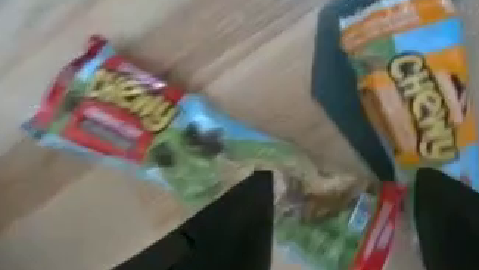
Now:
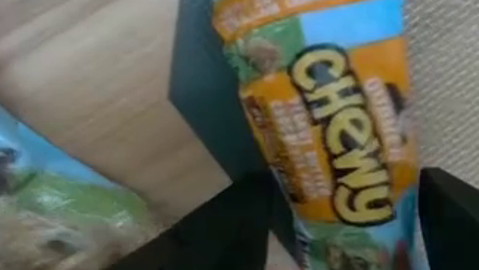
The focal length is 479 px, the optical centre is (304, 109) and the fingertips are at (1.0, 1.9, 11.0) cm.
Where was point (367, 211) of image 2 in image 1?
[439, 154]
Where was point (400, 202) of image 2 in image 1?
[461, 150]
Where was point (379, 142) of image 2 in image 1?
[446, 111]
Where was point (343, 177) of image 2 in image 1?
[423, 134]
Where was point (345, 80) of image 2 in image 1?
[423, 73]
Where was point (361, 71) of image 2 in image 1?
[433, 67]
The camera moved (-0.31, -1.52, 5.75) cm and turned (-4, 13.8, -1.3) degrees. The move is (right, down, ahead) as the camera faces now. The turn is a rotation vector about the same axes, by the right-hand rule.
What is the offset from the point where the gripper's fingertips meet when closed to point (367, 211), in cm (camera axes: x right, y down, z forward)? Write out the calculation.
In image 1: (439, 154)
Lens distortion: small
Without the rotation = (439, 154) rotated by (4, -13.8, 1.3) degrees = (319, 121)
Disparity in y = 121 - 211 = -90 px
Pixels from centre = 121 - 109 = 12 px
Depth = (focal length × move down - pixels from centre × move ahead) / disparity = (479 × (-1.52) - 12 × 5.75) / (-90) = (-728.08 - 69) / (-90) = -797.08 / (-90) = 8.9 cm
Right of the camera = (x - centre x) × depth / focal length = (367 - 304) × 8.9 / 479 = 1.2 cm
Down from the camera = (y - centre y) × depth / focal length = (211 - 109) × 8.9 / 479 = 1.9 cm
Offset = (right, down, depth) - fingertips = (1.2, 1.9, 8.9) - (1.0, 1.9, 11.0) = (0.2, 0.0, -2.1) cm
Is that point where the fingertips would close? yes
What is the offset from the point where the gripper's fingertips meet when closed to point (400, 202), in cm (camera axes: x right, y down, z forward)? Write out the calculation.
In image 1: (461, 150)
Lens distortion: small
Without the rotation = (461, 150) rotated by (4, -13.8, 1.3) degrees = (340, 117)
Disparity in y = 117 - 202 = -85 px
Pixels from centre = 117 - 109 = 8 px
Depth = (focal length × move down - pixels from centre × move ahead) / disparity = (479 × (-1.52) - 8 × 5.75) / (-85) = (-728.08 - 46) / (-85) = -774.08 / (-85) = 9.1 cm
Right of the camera = (x - centre x) × depth / focal length = (400 - 304) × 9.1 / 479 = 1.8 cm
Down from the camera = (y - centre y) × depth / focal length = (202 - 109) × 9.1 / 479 = 1.8 cm
Offset = (right, down, depth) - fingertips = (1.8, 1.8, 9.1) - (1.0, 1.9, 11.0) = (0.8, -0.1, -1.9) cm
Is that point where the fingertips would close? yes
